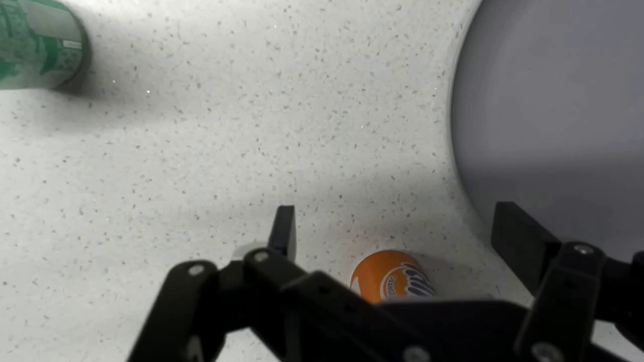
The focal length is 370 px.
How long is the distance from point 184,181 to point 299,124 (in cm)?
8.9

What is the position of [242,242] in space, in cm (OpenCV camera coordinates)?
(-5.9, 4.4, 26.6)

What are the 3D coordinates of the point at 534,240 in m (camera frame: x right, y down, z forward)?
(0.074, 0.021, 0.130)

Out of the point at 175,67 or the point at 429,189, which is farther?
the point at 429,189

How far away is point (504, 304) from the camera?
0.320ft

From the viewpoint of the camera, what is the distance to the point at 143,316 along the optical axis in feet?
0.91

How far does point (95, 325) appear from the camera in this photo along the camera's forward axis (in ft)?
0.91

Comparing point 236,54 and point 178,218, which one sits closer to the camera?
point 236,54

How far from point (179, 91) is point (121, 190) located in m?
0.08

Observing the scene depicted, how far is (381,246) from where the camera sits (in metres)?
0.27

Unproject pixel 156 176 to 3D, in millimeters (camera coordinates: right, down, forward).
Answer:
(-116, -3, 254)

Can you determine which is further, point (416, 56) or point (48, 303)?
point (48, 303)

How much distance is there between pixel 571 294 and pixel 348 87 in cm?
18.3

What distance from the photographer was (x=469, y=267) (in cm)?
27.5

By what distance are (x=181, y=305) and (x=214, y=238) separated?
0.18 m

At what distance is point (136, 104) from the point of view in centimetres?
24.2

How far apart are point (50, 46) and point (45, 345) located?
0.22m

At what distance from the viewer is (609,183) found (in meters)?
0.26

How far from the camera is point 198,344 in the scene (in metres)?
0.09

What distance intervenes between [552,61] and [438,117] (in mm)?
81

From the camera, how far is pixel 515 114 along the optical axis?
0.818 ft
